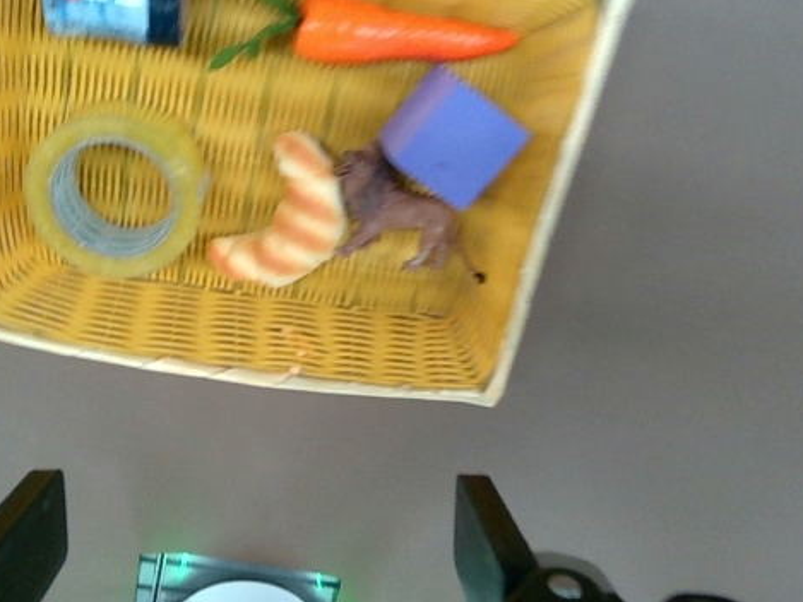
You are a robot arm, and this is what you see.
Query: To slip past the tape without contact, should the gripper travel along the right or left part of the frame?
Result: Right
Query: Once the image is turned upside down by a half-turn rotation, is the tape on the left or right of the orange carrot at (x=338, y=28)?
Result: Right
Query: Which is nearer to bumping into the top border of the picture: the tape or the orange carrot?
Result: The orange carrot
